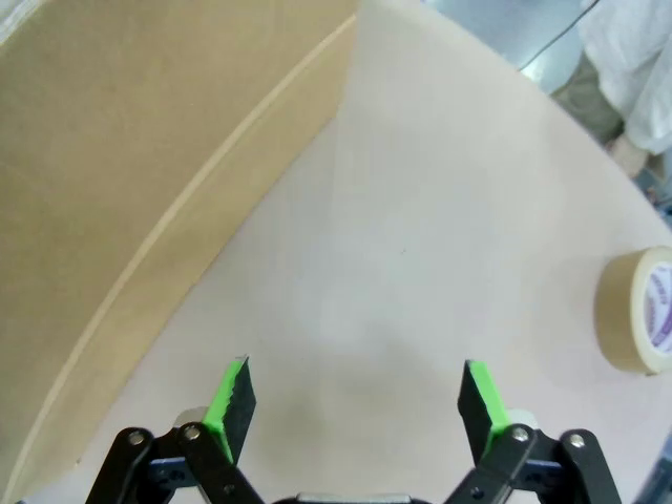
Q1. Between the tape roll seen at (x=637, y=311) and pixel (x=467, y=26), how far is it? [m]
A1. Around 1.665 metres.

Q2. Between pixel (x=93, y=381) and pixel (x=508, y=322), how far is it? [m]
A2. Around 0.286 metres.

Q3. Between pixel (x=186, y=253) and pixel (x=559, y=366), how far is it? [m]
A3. Around 0.293 metres.

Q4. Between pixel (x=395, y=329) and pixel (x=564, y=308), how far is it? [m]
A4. Around 0.152 metres.

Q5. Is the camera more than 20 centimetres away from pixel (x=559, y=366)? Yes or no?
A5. Yes.

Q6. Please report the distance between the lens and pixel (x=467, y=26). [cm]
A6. Around 143.3 centimetres.

